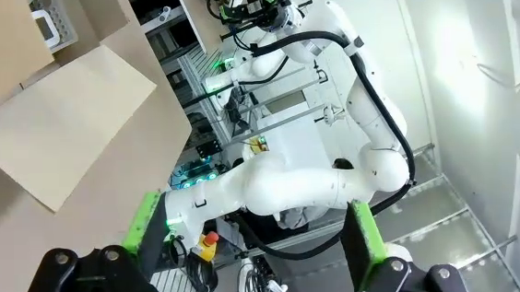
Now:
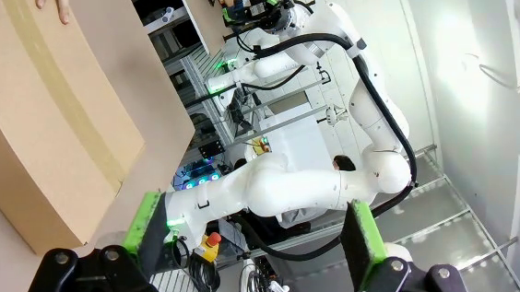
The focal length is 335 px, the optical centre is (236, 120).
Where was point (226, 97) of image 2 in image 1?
[223, 96]
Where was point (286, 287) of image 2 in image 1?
[284, 287]
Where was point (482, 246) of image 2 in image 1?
[481, 245]
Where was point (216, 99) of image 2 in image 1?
[213, 98]
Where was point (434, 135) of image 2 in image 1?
[432, 135]
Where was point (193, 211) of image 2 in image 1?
[190, 210]
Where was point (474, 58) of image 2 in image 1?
[472, 57]
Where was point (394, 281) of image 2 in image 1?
on the gripper
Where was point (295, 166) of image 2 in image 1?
[292, 164]
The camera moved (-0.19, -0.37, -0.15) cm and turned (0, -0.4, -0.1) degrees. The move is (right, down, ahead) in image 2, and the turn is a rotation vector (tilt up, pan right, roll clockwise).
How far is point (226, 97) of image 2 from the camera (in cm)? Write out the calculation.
Same point in image 1: (223, 96)
Lens distortion: small
Corrected for the turn = (223, 96) rotated by (0, 0.4, 0.1) degrees = (225, 96)
Disparity in x = 225 - 226 = -1 px, too small to triangulate
Estimated depth ~ 188.3 cm
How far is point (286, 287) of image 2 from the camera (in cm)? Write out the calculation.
Same point in image 1: (284, 287)
Lens distortion: too large to triangulate
Estimated depth ~ 127.0 cm
